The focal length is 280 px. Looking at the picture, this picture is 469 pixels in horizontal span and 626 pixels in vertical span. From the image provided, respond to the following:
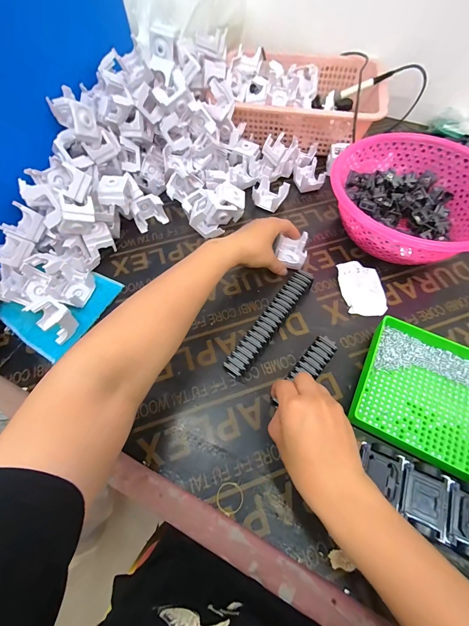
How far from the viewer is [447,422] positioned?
32.7 cm

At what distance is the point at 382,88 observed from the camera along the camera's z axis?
0.54m

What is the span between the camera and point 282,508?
30.1cm

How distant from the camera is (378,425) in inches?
12.96

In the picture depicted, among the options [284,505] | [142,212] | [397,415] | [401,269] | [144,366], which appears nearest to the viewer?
[144,366]

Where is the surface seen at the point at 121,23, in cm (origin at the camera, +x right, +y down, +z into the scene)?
(-20.4, -52.4, 50.2)

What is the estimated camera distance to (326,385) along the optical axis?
14.41 inches

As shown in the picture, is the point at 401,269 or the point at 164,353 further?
the point at 401,269

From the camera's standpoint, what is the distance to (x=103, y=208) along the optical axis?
1.466 ft

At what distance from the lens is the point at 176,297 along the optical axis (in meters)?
0.29

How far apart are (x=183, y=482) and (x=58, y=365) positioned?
7.41 inches

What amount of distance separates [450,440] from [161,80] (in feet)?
2.27

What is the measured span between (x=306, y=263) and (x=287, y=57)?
54.1 centimetres

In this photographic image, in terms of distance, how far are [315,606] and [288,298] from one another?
32.7 cm

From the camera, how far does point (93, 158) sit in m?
0.47

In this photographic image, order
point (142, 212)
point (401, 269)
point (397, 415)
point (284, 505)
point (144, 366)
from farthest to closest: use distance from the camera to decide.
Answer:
1. point (142, 212)
2. point (401, 269)
3. point (397, 415)
4. point (284, 505)
5. point (144, 366)

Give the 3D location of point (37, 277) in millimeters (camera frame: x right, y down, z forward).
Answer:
(-301, -54, 423)

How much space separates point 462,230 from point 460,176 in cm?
9.3

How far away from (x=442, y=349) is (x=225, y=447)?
30.7 centimetres

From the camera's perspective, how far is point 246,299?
0.44 metres

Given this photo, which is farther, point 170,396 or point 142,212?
point 142,212

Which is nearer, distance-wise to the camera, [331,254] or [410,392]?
[410,392]

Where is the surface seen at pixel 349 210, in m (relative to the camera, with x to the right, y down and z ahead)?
(0.173, -0.154, 0.418)
